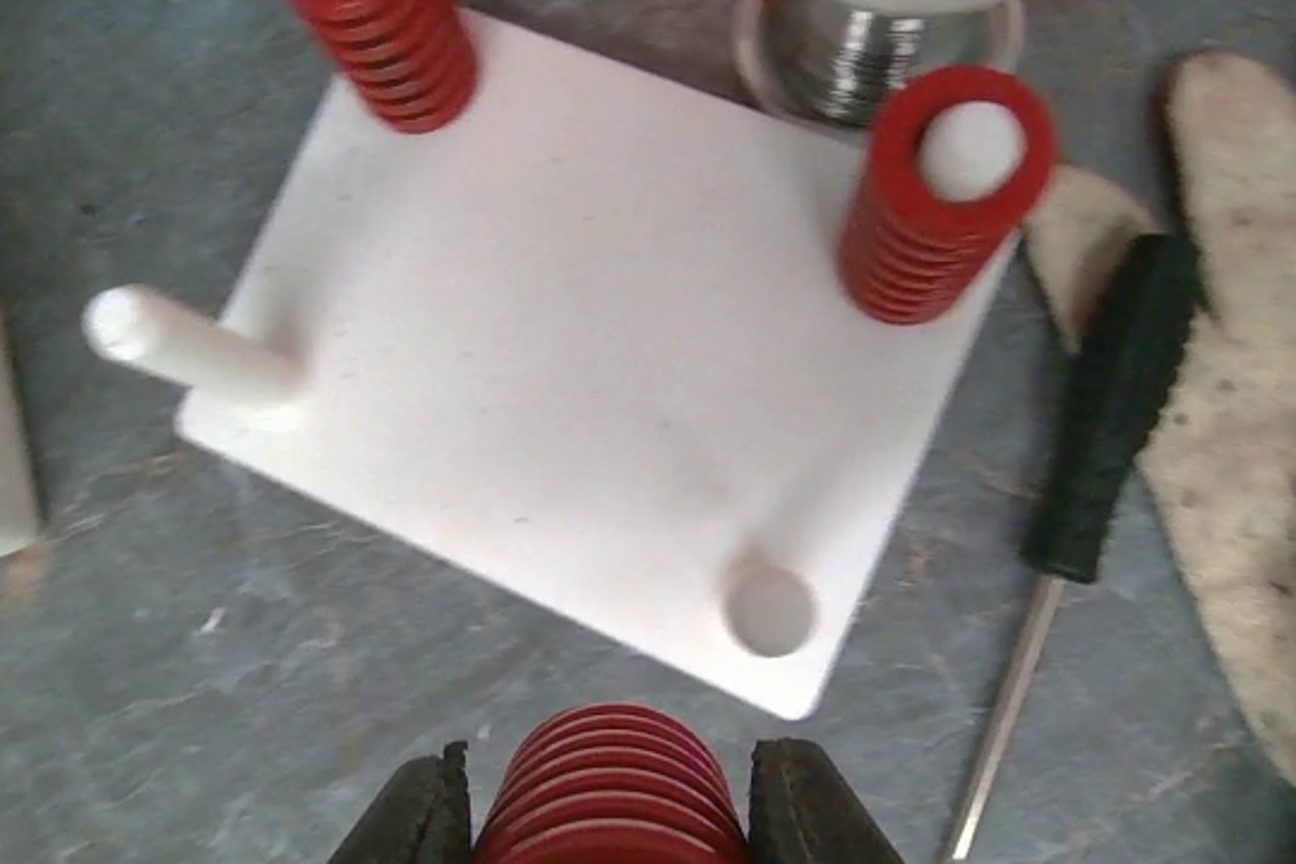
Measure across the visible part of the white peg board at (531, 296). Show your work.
Real size ≈ 15.7 cm
Edge pixels: (285, 182), (911, 474)
Size in pixels = √((911 - 285)² + (474 - 182)²) = 691 px
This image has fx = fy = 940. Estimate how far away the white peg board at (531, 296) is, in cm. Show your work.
Depth = focal length · real size / size in pixels = 940 · 15.7 / 691 = 21.4 cm
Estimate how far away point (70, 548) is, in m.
0.234
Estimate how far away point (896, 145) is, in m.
0.151
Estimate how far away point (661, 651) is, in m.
0.199
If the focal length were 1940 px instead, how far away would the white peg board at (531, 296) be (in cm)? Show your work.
Depth = focal length · real size / size in pixels = 1940 · 15.7 / 691 = 44.1 cm
